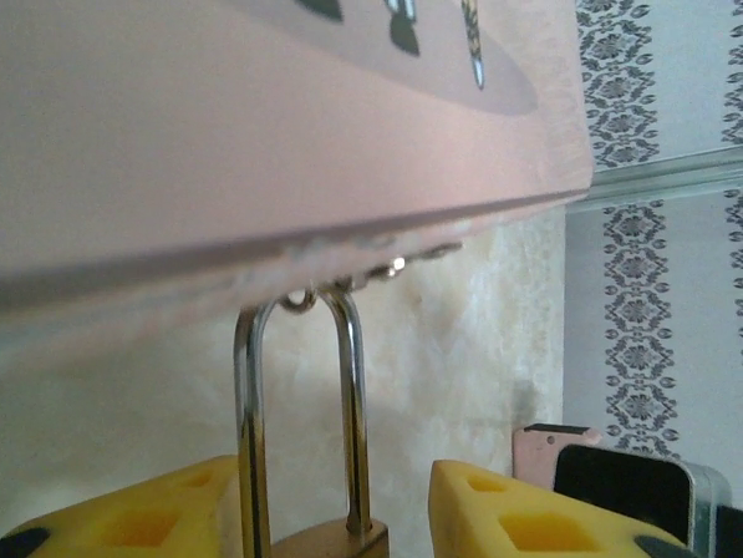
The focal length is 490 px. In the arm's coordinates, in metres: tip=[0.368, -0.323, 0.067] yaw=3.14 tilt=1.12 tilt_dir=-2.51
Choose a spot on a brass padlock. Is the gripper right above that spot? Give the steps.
Brass padlock: at (337, 557)
Where the gripper would land: (165, 453)
Offset right in the picture ≈ -0.012 m, ignoring height (the point only appears right of the landing spot because of the viewpoint)
Offset up in the picture ≈ -0.008 m
Picture right, in the arm's axes = (cos(yaw), sin(yaw)) = (cos(3.14), sin(3.14)) = (-1.000, 0.002)
Picture up, in the arm's axes = (-sin(yaw), cos(yaw)) = (-0.002, -1.000)
Move = offset right * picture right + offset up * picture up = -0.012 * (-1.000, 0.002) + (-0.008) * (-0.002, -1.000) = (0.012, 0.008) m
New position = tip + move = (0.368, -0.323) + (0.012, 0.008) = (0.380, -0.315) m
Length of the move = sqrt(0.012^2 + 0.008^2) = 0.014 m
Lined up (within 0.02 m)? 0.014 < 0.02, so yes
